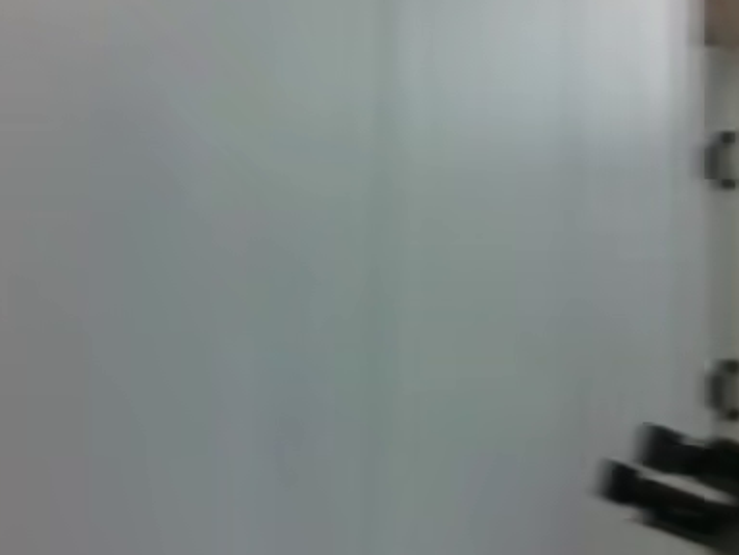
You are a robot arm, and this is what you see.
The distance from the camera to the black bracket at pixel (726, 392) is 126.1 cm.
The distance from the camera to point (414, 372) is 60.3 cm.
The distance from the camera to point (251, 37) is 49.0 cm.
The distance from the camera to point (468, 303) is 66.4 cm.
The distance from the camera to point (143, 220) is 42.5 cm.
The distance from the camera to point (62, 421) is 38.4 cm.
